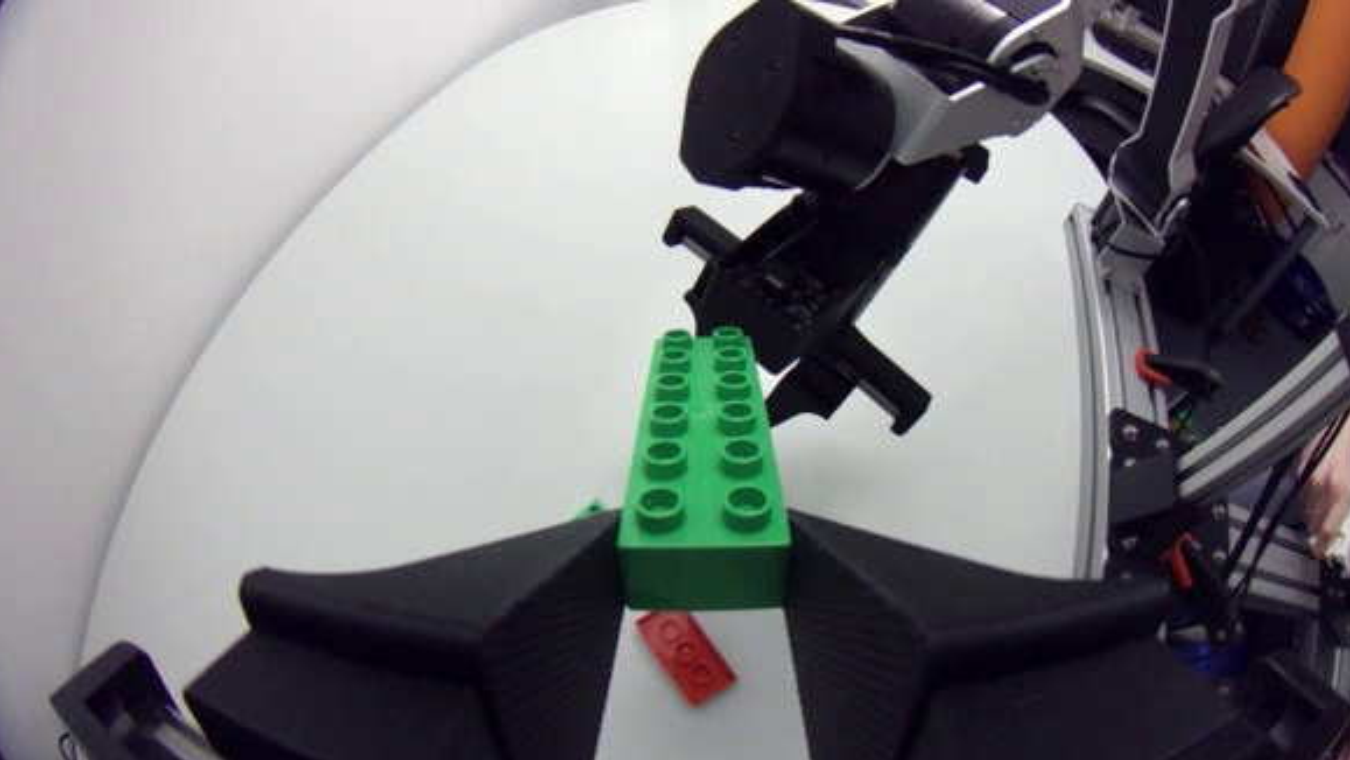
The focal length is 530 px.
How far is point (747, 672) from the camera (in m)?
0.282
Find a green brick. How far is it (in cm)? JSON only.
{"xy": [702, 539], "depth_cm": 9.4}
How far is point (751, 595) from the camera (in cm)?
9.7
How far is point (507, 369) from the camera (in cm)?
39.0
